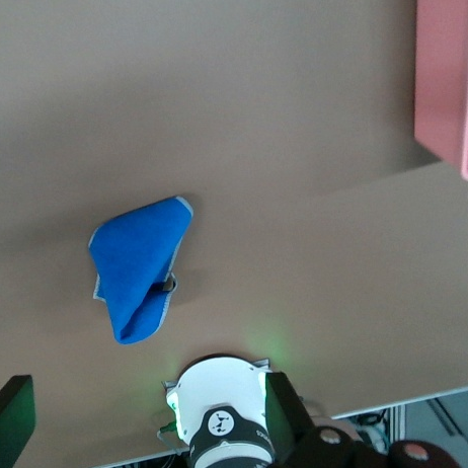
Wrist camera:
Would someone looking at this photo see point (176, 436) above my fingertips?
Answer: no
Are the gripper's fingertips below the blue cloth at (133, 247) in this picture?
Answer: yes
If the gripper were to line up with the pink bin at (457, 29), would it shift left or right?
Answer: right
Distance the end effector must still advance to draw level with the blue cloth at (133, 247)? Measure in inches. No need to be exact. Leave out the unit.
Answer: 13
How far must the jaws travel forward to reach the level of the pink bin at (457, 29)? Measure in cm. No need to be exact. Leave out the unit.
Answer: 21
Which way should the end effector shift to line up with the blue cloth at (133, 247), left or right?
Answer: left
